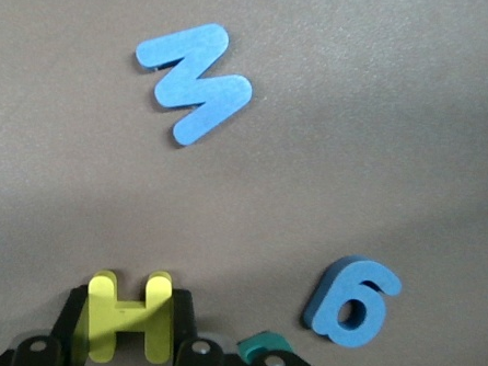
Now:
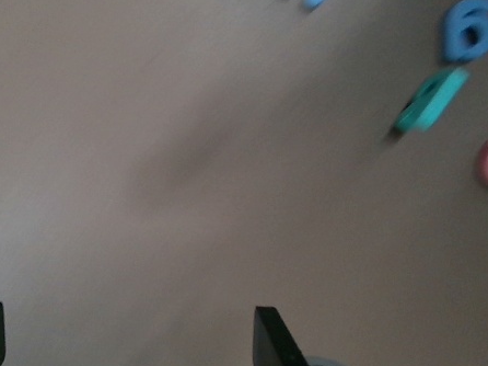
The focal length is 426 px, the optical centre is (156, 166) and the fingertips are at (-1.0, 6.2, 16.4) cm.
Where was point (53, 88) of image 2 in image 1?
out of view
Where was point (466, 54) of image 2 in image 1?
[334, 333]
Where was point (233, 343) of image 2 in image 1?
out of view
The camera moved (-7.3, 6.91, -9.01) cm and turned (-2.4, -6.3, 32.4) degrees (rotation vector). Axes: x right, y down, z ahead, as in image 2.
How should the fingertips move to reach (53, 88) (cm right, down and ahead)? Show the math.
Match in image 1: out of view, so can't triangulate
Depth ≈ 25.7 cm
Right of the camera = (x - centre x) × depth / focal length = (53 - 156) × 25.7 / 426 = -6.2 cm
Down from the camera = (y - centre y) × depth / focal length = (88 - 166) × 25.7 / 426 = -4.7 cm
From the fingertips = (right, down, depth) - fingertips = (-6.2, -4.7, 25.7) - (-1.0, 6.2, 16.4) = (-5.2, -10.9, 9.3) cm
If I closed now, would that point be between the fingertips? no
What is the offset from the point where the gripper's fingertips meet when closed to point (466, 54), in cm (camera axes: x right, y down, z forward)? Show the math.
Match in image 1: (334, 333)
Lens distortion: small
With the camera's turn undone = (334, 333) rotated by (2.4, 6.3, -32.4) degrees = (449, 183)
Disparity in y = 183 - 54 = 129 px
Pixels from centre = 183 - 166 = 17 px
Depth = (focal length × move down - pixels from centre × move ahead) / disparity = (426 × 6.91 - 17 × (-9.01)) / 129 = (2943.66 - (-153.17)) / 129 = 3096.83 / 129 = 24.0 cm
Right of the camera ≈ 17.7 cm
Down from the camera ≈ -6.4 cm
From the fingertips = (right, down, depth) - fingertips = (17.7, -6.4, 24.0) - (-1.0, 6.2, 16.4) = (18.7, -12.6, 7.6) cm
If I closed now, would that point be between the fingertips? no
